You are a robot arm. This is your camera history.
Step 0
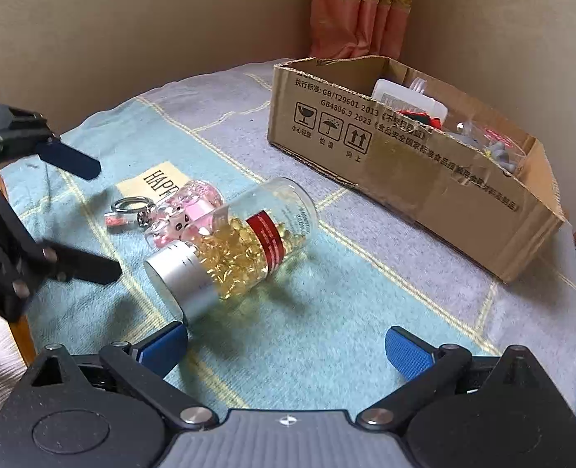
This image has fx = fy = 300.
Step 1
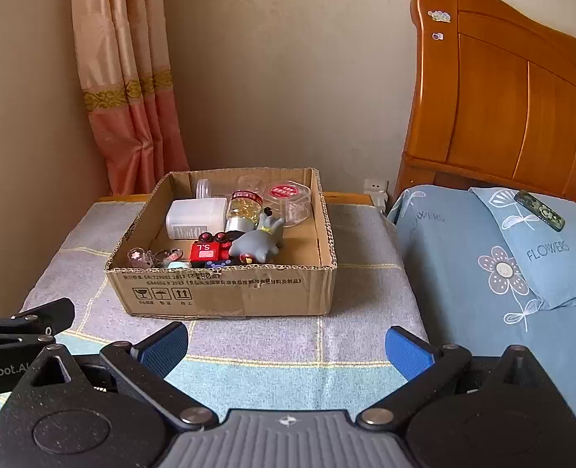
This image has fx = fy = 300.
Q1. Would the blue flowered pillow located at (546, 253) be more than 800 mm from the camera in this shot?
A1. No

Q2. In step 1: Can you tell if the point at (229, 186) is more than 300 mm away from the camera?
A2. Yes

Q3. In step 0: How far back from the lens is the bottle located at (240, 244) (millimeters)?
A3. 151

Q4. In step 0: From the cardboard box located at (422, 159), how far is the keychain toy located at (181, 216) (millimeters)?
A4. 163

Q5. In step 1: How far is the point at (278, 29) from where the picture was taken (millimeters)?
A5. 799

